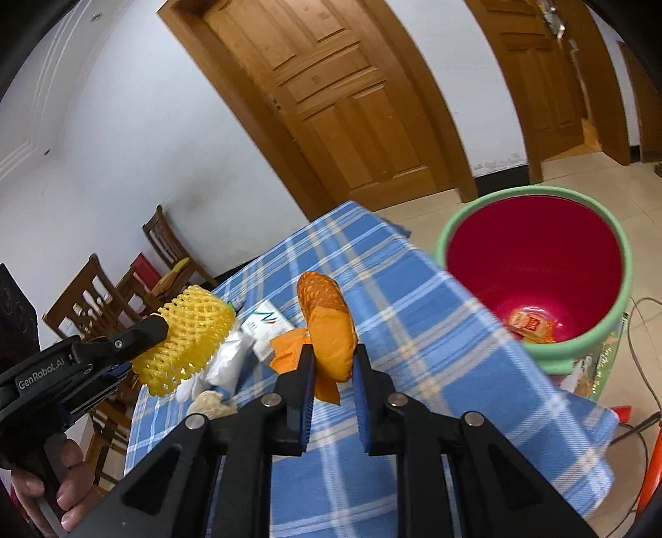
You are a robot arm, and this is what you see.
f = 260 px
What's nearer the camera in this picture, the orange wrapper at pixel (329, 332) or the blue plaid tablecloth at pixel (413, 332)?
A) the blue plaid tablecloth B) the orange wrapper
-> B) the orange wrapper
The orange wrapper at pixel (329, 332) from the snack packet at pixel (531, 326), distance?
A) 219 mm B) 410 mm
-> B) 410 mm
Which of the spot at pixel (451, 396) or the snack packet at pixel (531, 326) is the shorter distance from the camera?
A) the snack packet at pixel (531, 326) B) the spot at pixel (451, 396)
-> B) the spot at pixel (451, 396)
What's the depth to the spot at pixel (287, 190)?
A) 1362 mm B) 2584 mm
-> A) 1362 mm
